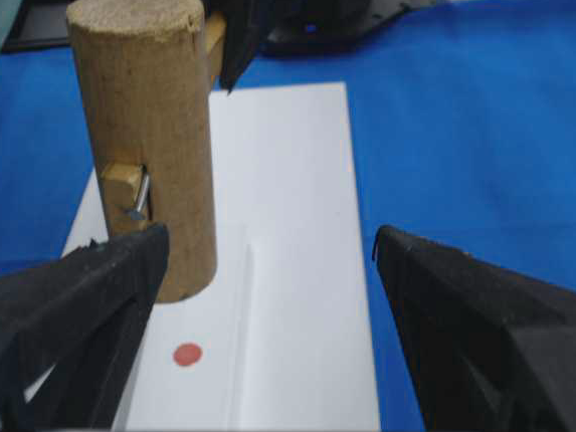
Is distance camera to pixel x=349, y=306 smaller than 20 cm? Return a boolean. False
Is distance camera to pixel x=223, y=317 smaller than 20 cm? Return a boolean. False
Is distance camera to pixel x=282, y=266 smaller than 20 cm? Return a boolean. False
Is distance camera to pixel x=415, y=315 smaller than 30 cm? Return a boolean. True
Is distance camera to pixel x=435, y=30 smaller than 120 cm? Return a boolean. True
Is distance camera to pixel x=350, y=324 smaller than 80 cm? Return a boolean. True
